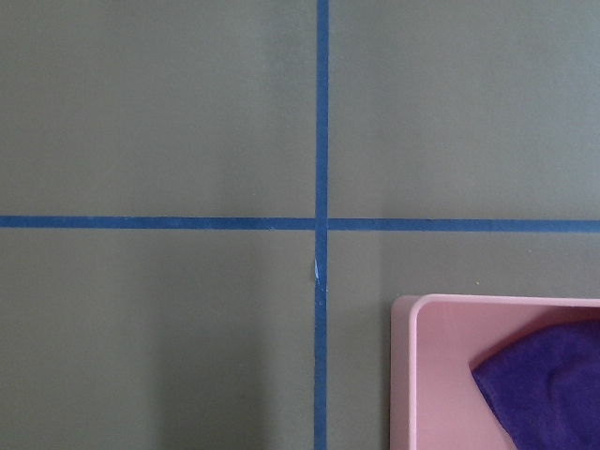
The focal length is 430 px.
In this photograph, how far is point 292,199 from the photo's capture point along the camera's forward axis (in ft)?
1.191

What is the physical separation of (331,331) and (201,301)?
11.0 centimetres

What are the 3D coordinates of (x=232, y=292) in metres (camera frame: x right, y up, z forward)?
(-0.056, -0.057, 0.358)

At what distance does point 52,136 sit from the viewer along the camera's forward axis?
1.213 feet

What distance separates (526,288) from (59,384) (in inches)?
15.40

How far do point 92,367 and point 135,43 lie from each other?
276mm

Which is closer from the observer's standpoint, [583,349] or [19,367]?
[583,349]

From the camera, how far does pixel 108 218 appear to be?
36.4 cm

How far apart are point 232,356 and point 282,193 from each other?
0.140m

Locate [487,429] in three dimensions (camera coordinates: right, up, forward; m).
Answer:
(0.150, -0.166, 0.348)

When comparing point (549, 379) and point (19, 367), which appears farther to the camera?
point (19, 367)

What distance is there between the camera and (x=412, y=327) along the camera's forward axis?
10.01 inches

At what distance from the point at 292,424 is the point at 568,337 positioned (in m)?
0.226

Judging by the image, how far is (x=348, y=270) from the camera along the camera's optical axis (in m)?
0.358

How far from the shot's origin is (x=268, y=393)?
0.351 meters

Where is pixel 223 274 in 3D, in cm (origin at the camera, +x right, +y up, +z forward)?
(-6.4, -4.2, 35.9)

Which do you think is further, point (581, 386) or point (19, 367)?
point (19, 367)

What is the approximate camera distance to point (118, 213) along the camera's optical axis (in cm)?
36.4

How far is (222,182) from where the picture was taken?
0.365m

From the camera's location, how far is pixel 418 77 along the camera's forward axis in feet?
1.209

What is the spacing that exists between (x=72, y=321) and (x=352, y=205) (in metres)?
0.250
